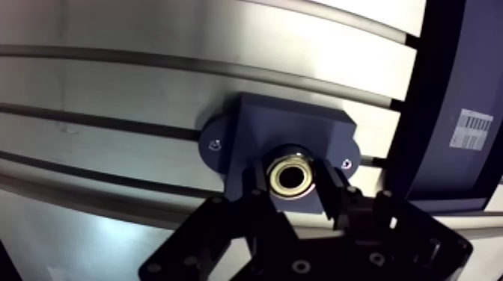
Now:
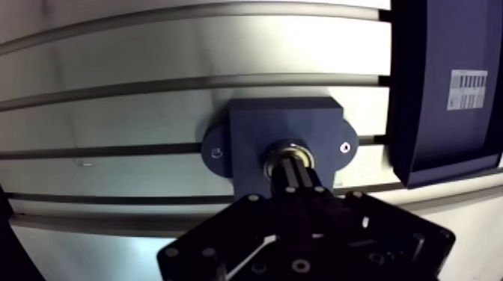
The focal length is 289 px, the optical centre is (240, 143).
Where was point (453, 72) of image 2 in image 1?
[463, 111]
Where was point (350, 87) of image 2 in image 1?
[363, 105]
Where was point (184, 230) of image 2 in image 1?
[161, 220]
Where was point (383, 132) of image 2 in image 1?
[384, 156]
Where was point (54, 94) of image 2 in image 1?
[51, 48]
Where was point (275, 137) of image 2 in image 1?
[282, 140]
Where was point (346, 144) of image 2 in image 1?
[347, 161]
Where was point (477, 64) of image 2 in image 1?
[485, 109]
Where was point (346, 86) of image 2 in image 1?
[359, 102]
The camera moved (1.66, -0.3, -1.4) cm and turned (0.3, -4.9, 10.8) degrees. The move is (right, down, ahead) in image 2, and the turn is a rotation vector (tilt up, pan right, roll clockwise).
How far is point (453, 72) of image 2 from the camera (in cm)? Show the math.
Same point in image 1: (463, 111)
Lens distortion: too large to triangulate
Depth by eye ≈ 18.4 cm
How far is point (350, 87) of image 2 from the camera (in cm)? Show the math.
Same point in image 1: (363, 105)
Lens distortion: too large to triangulate
Depth by eye ≈ 19.7 cm
